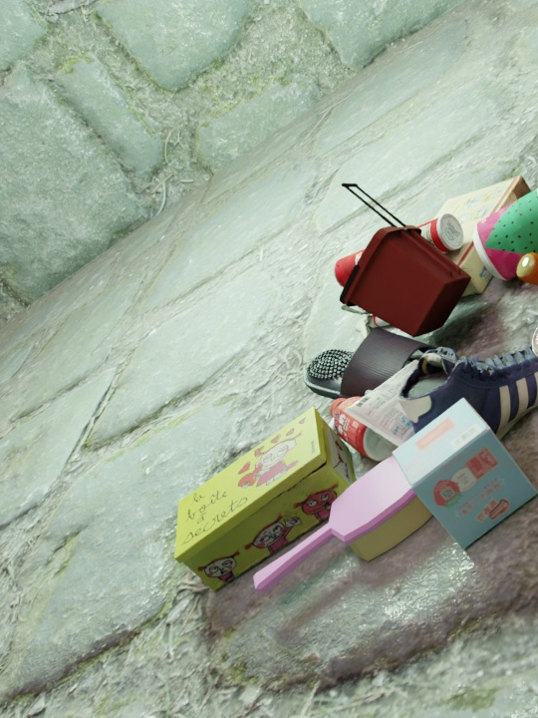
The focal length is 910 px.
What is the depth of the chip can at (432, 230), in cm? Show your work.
Opposite edges: (334, 268), (462, 229)
Real size across the view ≈ 19.5 cm
Size in pixels = sqrt((462 - 334)^2 + (268 - 229)^2) = 134 px
Distance = focal length * real size / size in pixels = 910 * 19.5 / 134 = 132.4 cm
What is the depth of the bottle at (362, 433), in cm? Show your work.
Opposite edges: (335, 399), (381, 460)
Real size across the view ≈ 9.4 cm
Size in pixels = sqrt((381 - 335)^2 + (460 - 399)^2) = 76 px
Distance = focal length * real size / size in pixels = 910 * 9.4 / 76 = 112.6 cm
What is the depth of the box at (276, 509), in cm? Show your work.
Opposite edges: (178, 562), (345, 444)
Real size across the view ≈ 24.7 cm
Size in pixels = sqrt((345 - 178)^2 + (562 - 444)^2) = 204 px
Distance = focal length * real size / size in pixels = 910 * 24.7 / 204 = 110.2 cm
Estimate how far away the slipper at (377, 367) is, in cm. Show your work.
Opposite edges: (309, 388), (415, 339)
Real size across the view ≈ 15.2 cm
Size in pixels = sqrt((415 - 309)^2 + (388 - 339)^2) = 117 px
Distance = focal length * real size / size in pixels = 910 * 15.2 / 117 = 118.2 cm
